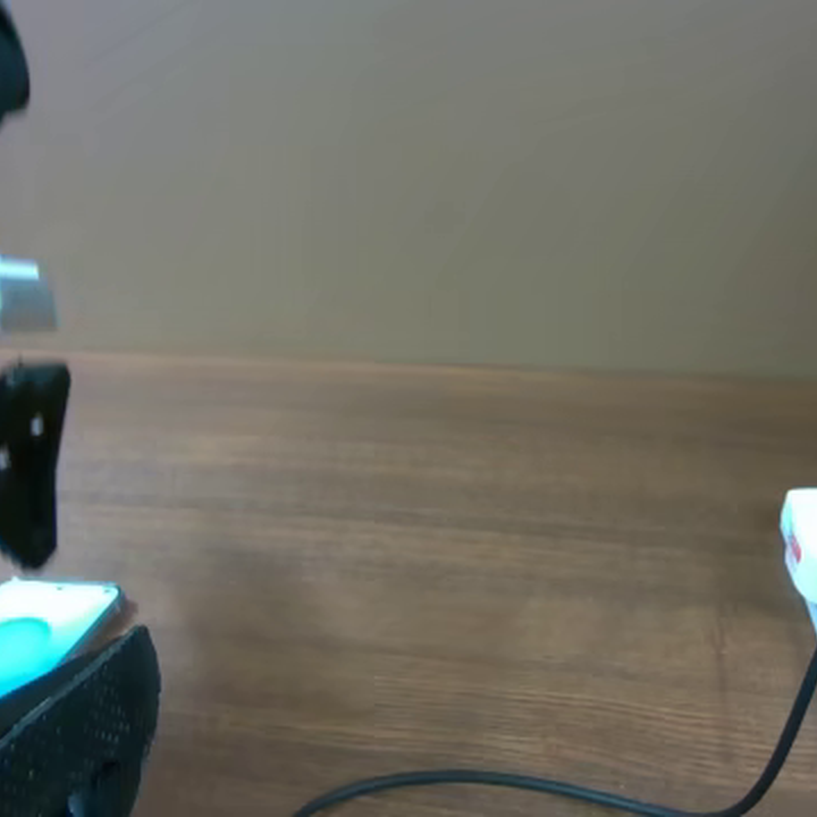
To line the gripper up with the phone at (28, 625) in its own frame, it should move 228 millimeters to the left and 164 millimeters down.
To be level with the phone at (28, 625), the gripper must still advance 195 millimeters.
